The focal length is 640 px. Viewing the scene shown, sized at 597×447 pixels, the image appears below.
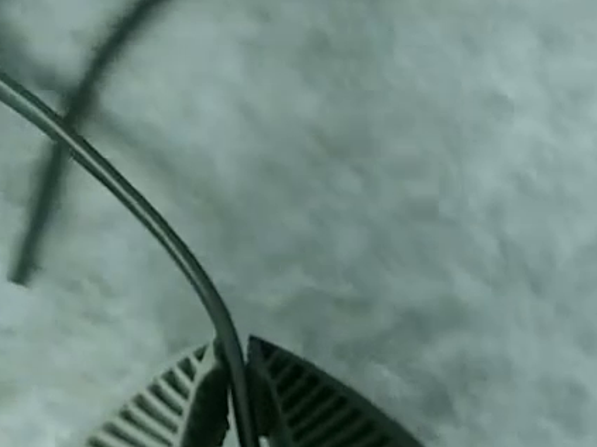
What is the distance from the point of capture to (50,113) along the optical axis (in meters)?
0.128

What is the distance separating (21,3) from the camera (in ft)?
0.481

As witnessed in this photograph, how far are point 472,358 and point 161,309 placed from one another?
0.231ft

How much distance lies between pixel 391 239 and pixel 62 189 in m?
0.074

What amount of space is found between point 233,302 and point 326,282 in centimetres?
2.1

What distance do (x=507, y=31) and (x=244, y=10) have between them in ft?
0.201

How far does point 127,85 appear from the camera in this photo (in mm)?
146

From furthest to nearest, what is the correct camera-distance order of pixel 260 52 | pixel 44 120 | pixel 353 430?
pixel 260 52 > pixel 44 120 > pixel 353 430

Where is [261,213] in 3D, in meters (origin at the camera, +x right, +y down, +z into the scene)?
(-0.008, -0.002, 0.144)

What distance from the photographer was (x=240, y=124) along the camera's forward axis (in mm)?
146

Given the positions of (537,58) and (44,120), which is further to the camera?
(537,58)

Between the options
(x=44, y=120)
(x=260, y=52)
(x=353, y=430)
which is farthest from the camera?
(x=260, y=52)

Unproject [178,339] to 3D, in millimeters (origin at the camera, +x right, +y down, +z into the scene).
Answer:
(-27, 26, 140)

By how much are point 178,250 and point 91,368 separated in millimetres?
36

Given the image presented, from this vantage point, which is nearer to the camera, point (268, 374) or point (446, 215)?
point (268, 374)

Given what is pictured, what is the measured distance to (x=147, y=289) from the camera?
141 mm

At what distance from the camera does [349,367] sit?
0.141 meters

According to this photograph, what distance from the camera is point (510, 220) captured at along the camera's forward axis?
0.480ft

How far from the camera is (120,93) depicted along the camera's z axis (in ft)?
0.477

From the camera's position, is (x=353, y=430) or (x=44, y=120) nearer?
(x=353, y=430)

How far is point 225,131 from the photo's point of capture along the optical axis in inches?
5.72

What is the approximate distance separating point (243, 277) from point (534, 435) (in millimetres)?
74

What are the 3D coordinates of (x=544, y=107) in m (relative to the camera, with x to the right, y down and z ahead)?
(0.057, -0.027, 0.150)
